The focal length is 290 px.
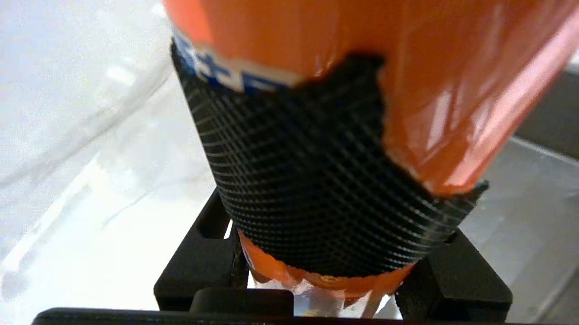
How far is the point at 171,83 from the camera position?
1.378 ft

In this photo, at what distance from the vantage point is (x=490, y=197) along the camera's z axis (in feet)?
1.906

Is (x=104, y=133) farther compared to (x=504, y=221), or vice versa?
(x=504, y=221)

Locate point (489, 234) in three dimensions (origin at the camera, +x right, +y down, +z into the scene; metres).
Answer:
(0.382, 0.131, 0.556)

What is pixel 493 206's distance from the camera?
0.572 m

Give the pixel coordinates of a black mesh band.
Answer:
[317, 180]

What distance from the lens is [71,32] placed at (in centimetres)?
35.5

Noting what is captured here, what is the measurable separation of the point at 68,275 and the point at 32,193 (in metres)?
0.139

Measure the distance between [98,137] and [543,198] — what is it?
750 millimetres

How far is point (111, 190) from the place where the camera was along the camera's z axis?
0.429 metres

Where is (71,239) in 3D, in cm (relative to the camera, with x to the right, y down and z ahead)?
(-31.3, 10.5, 41.8)

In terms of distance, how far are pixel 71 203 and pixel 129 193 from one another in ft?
0.238

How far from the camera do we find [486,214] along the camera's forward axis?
57.2 centimetres

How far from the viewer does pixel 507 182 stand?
1.897 feet

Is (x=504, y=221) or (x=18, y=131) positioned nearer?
(x=18, y=131)

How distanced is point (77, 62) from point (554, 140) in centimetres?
76.8

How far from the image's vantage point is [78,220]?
0.416m
